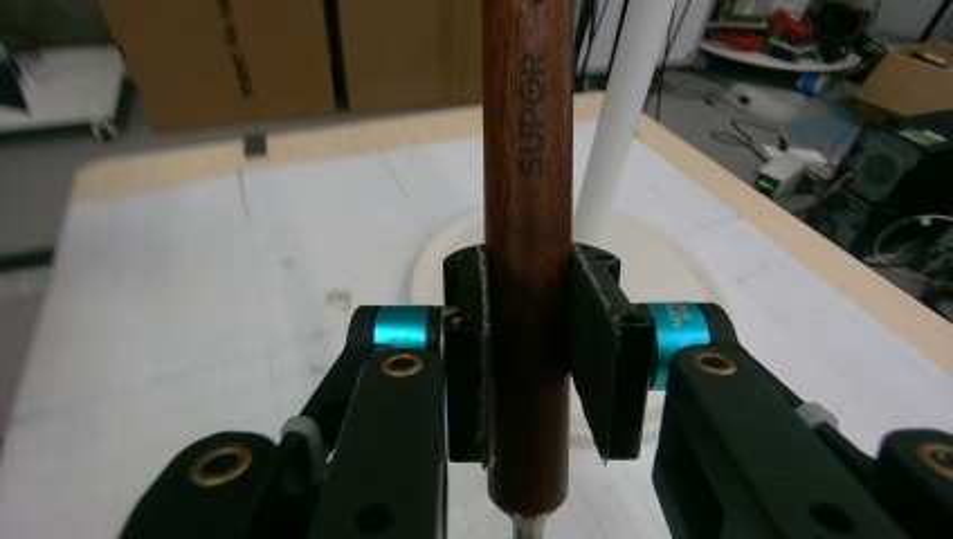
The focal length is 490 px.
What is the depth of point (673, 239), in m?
0.369
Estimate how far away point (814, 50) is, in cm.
247.9
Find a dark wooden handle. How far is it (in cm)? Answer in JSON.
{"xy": [527, 28], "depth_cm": 8.1}
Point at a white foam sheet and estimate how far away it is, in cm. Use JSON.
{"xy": [216, 275], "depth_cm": 32.7}
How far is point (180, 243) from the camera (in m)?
0.347
